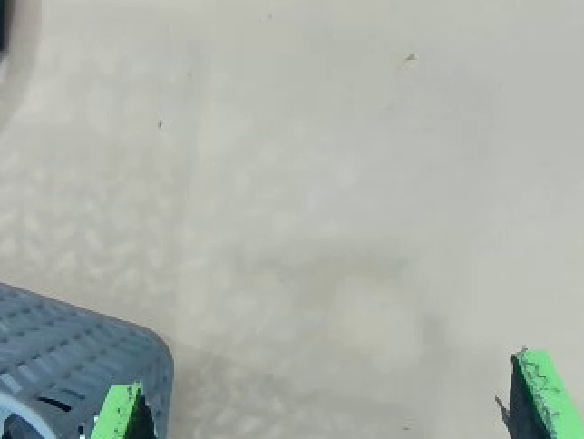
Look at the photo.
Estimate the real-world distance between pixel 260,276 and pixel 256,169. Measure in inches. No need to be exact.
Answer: ~2 inches
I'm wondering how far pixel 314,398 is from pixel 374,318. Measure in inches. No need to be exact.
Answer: Estimated: 2 inches.
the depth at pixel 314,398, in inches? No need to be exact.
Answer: Around 12 inches.
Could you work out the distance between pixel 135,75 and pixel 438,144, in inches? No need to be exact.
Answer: That's roughly 6 inches.
